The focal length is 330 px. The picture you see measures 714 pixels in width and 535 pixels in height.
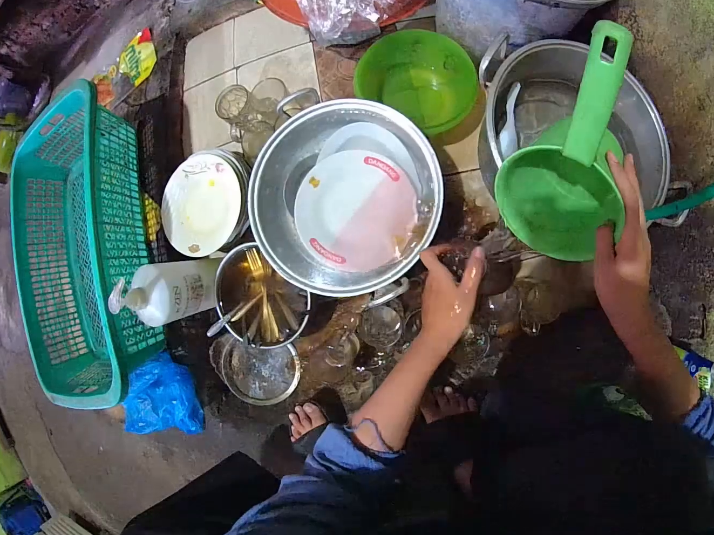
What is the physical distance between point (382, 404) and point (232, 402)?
47.7 centimetres

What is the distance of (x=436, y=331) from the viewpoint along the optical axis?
1.294 ft

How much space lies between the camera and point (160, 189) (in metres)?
0.62

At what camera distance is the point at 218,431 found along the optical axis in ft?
2.08

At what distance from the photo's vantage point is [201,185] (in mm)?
614

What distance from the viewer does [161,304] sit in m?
0.47

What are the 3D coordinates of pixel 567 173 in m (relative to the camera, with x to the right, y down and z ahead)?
(0.265, -0.120, 0.349)

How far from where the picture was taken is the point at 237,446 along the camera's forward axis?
0.62 m

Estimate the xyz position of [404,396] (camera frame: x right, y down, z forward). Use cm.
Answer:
(5.3, 15.2, 36.6)

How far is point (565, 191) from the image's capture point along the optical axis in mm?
347

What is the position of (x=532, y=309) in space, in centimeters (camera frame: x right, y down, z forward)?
(31.7, 8.1, 54.5)

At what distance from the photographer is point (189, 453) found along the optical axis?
64.7cm

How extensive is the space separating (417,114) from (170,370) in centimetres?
74.7

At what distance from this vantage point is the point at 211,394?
0.69 metres

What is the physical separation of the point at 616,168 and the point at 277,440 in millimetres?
733

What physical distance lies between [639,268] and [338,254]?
42.3 centimetres

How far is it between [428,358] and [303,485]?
0.21 meters

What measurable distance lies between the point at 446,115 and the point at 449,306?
407 millimetres
